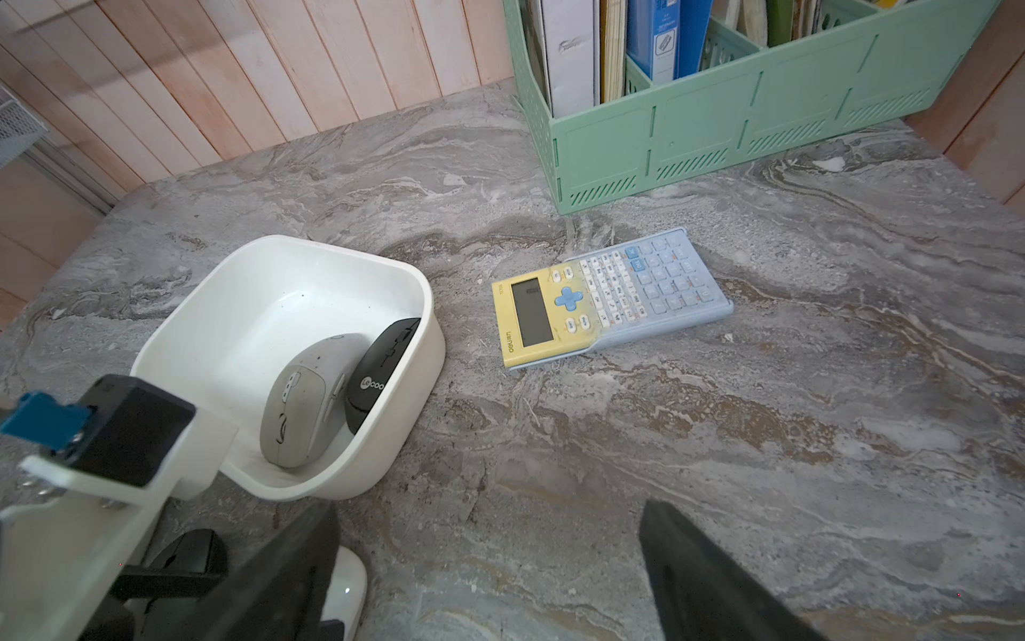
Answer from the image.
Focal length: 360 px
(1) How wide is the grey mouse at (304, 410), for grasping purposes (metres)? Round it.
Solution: 0.06 metres.
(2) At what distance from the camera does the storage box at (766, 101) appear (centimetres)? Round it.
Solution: 30 centimetres.
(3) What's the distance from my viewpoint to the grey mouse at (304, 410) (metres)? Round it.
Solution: 0.27 metres.
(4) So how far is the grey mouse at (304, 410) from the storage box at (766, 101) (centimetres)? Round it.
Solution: 43 centimetres.
